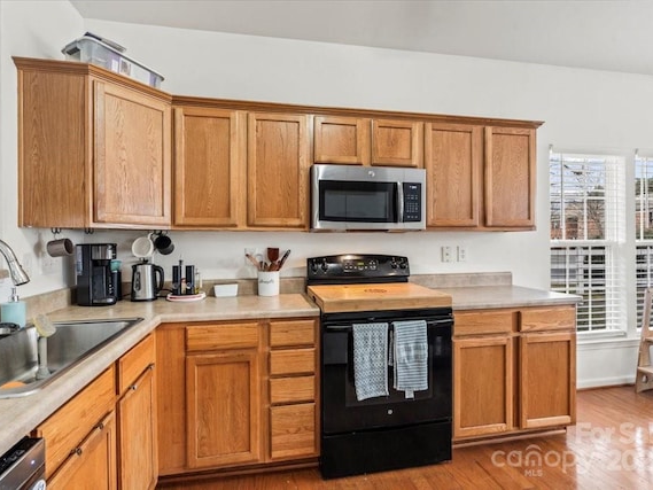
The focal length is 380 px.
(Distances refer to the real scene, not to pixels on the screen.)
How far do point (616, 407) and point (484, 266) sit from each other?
1407 millimetres

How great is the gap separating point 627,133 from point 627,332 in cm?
173

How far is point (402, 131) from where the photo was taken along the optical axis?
252cm

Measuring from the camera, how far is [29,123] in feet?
5.87

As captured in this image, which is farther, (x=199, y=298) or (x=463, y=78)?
(x=463, y=78)

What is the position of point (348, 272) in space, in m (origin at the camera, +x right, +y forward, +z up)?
(0.15, 2.66, -0.19)

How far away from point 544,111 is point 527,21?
88 centimetres

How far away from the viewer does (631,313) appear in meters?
3.34

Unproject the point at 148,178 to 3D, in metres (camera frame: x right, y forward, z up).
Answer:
(-0.98, 2.11, 0.37)

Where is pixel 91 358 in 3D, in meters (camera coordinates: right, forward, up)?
(-0.78, 1.26, -0.38)

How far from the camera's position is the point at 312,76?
2.75 meters

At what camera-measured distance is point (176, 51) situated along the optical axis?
257 cm

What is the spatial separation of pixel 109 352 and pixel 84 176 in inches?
37.7

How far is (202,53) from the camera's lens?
2600 millimetres

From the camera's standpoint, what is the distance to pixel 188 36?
258cm

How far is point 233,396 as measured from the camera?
2003 mm

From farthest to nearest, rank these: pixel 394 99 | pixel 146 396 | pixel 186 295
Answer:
pixel 394 99 → pixel 186 295 → pixel 146 396

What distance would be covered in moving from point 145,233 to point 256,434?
145cm

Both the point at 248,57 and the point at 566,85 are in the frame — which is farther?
the point at 566,85

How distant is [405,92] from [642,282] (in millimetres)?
2708

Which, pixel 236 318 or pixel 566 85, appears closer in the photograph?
pixel 236 318

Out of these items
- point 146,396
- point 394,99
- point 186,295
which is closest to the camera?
point 146,396

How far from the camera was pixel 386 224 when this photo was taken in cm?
248
